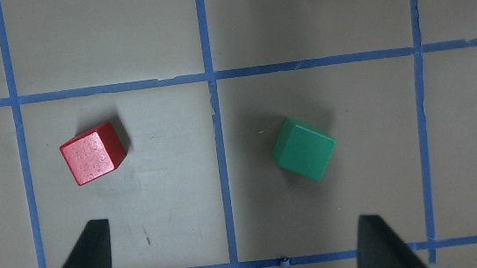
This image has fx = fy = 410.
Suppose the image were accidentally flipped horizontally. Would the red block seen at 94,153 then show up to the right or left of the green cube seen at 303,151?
right
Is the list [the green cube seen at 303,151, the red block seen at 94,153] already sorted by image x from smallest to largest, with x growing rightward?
no
